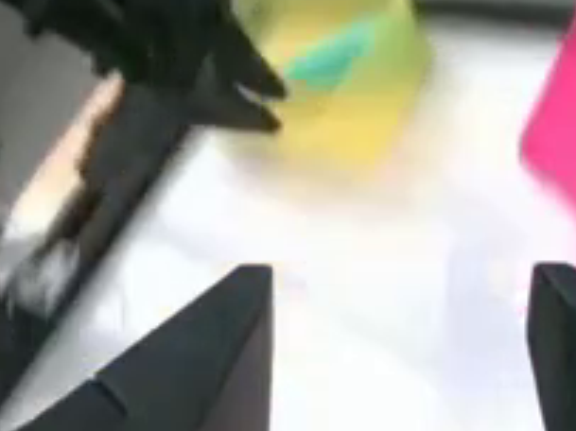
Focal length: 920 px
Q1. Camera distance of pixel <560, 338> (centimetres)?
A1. 10 centimetres.

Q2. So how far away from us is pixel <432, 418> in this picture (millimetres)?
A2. 508 millimetres.

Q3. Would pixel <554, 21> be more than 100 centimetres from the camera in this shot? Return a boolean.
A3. False

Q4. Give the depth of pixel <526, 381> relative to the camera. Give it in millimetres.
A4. 486 millimetres.

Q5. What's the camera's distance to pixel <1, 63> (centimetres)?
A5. 322 centimetres.

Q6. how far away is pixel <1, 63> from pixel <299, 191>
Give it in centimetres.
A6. 280 centimetres.

